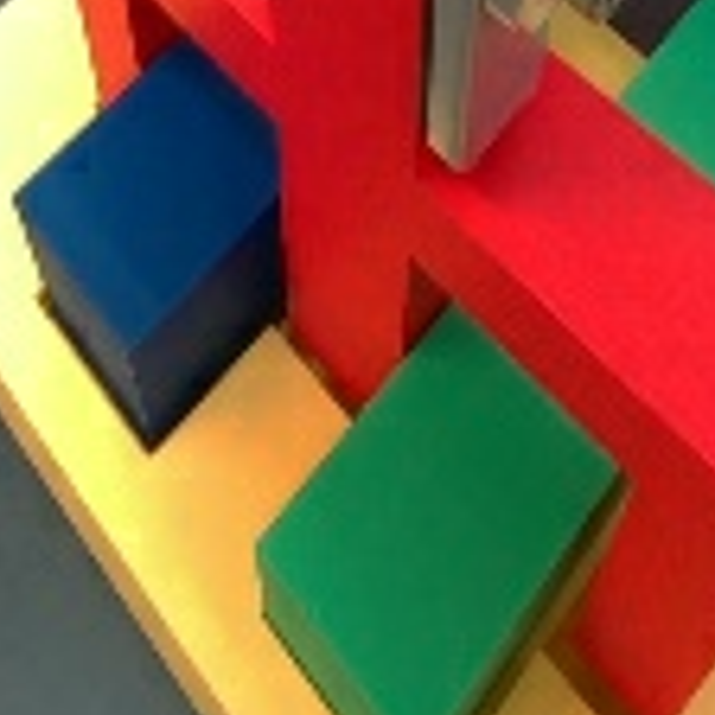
(1) How far does the camera sit from the point at (150, 239)? Give it in m. Answer in JSON.
Solution: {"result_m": 0.187}
(2) Please report the distance between the lens and the point at (322, 181). Give it in m. Answer in JSON.
Solution: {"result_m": 0.168}
(3) Estimate how far from the lens the point at (654, 667) is. Give it in m. Answer in JSON.
Solution: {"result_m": 0.172}
(4) Relative to the camera, is the point at (603, 156) farther off than the point at (475, 73)? Answer in JSON.
Solution: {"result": true}
(5) Give me the direct distance from the point at (654, 667) to the point at (603, 156). Give it in m. Answer in JSON.
Solution: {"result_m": 0.067}
(6) Tell me the distance from the camera to the point at (105, 284). Give it in m. Answer in JSON.
Solution: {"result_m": 0.183}
(7) How far away does the point at (462, 673) sit from the point where this was shot? Give it in m. Answer in JSON.
Solution: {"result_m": 0.160}
(8) I'd like to know the distance between the point at (322, 181) and the point at (462, 673). Give it in m. Answer in JSON.
Solution: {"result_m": 0.064}
